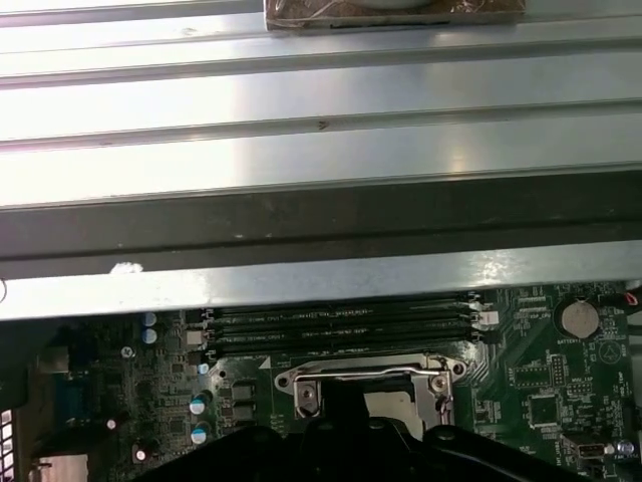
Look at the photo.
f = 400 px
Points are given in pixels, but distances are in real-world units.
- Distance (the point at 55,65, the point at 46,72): 0.3 inches
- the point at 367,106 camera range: 9.7 inches
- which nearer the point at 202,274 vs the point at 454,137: the point at 202,274
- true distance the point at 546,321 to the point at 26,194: 12.3 inches
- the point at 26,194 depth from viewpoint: 9.5 inches
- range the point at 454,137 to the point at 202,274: 8.7 inches
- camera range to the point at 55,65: 9.6 inches
